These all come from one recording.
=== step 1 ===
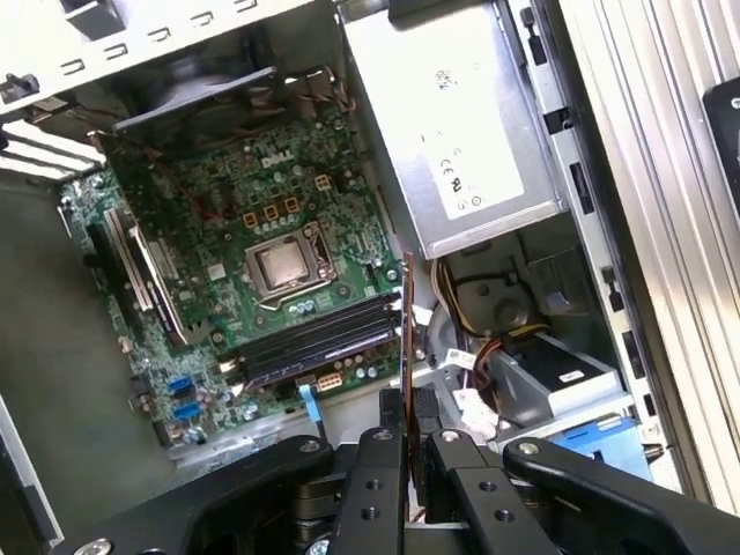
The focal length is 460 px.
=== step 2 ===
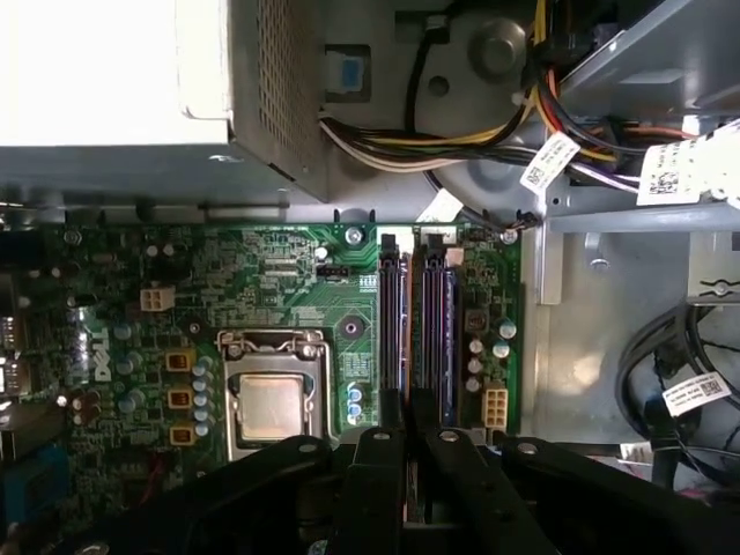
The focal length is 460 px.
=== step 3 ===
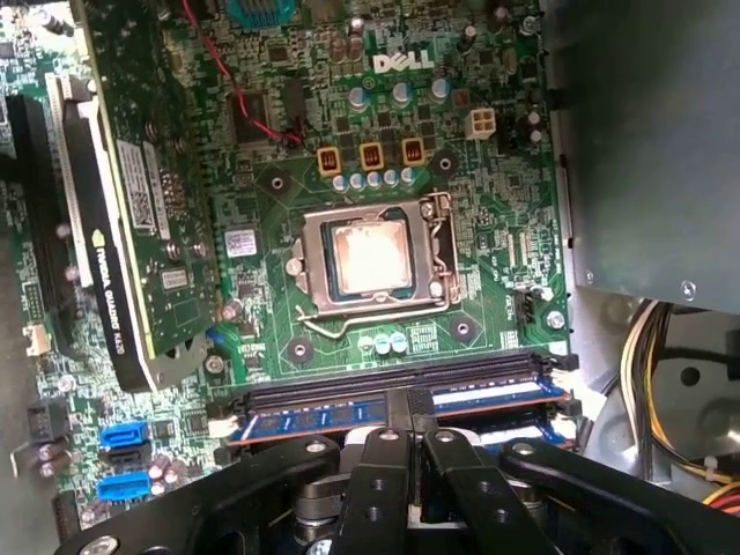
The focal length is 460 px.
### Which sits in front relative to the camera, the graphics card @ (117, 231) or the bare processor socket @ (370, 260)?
Pretty sure it's the graphics card.

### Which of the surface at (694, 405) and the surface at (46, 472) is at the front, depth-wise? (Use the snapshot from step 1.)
The surface at (46, 472) is closest.

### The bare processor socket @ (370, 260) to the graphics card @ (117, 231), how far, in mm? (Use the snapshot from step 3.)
~101 millimetres

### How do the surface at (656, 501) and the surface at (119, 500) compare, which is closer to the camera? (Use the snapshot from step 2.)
The surface at (656, 501) is closer to the camera.

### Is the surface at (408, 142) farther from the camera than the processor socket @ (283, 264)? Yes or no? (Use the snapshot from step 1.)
No

